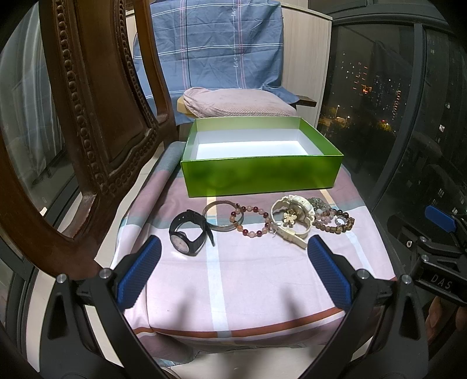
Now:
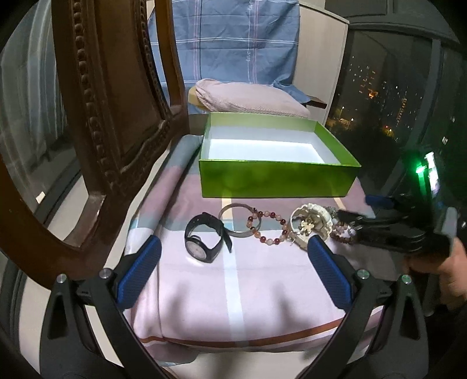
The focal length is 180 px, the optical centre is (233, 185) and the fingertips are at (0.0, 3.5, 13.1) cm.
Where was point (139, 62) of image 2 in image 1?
[123, 77]
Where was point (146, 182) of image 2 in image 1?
[134, 185]
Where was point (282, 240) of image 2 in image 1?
[265, 232]
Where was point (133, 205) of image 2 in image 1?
[122, 206]
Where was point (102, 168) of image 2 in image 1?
[92, 171]
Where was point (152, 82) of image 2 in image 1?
[137, 94]
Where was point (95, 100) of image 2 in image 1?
[84, 113]
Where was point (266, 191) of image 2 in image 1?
[249, 187]
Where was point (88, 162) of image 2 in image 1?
[80, 166]
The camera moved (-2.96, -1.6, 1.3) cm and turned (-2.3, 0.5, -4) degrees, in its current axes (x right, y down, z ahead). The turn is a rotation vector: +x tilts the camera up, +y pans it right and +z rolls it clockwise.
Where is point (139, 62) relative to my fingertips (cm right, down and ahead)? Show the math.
Match in image 1: (123, 77)
Lens distortion: too large to triangulate
Estimated depth ≈ 18.1 cm
Right of the camera ≈ -13.1 cm
Down from the camera ≈ -17.2 cm
Offset = (right, down, depth) - fingertips = (-13.1, -17.2, 18.1) - (0.0, 3.5, 13.1) = (-13.1, -20.7, 5.0) cm
Between the fingers? no
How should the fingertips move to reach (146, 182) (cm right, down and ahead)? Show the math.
Match in image 1: (134, 185)
Lens distortion: too large to triangulate
Estimated depth ≈ 22.1 cm
Right of the camera ≈ -11.6 cm
Down from the camera ≈ -0.4 cm
Offset = (right, down, depth) - fingertips = (-11.6, -0.4, 22.1) - (0.0, 3.5, 13.1) = (-11.6, -3.9, 9.0) cm
Between the fingers? no
